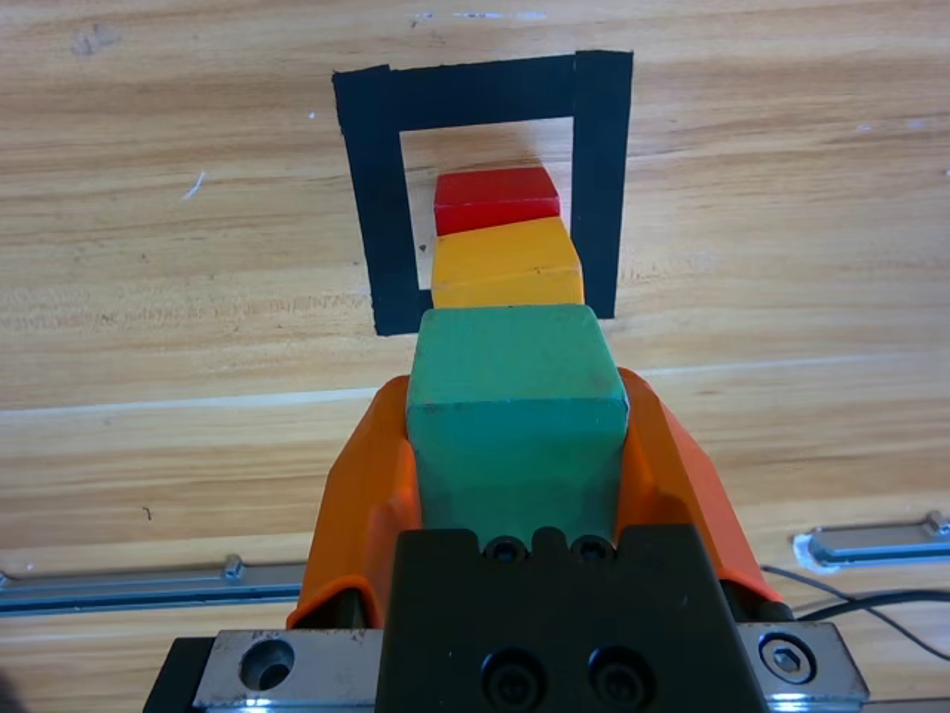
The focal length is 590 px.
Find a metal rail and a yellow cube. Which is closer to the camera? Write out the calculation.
Metal rail: pixel (870, 547), depth ≈ 31.5 cm
Yellow cube: pixel (502, 266), depth ≈ 15.9 cm
Compare the depths: 15.9 < 31.5
Closer: yellow cube
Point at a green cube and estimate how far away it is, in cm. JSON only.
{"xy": [514, 407], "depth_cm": 10.9}
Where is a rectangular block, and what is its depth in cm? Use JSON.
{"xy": [498, 202], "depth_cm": 18.1}
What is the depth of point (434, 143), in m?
0.211
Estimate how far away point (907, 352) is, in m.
0.263
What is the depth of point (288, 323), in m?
0.248
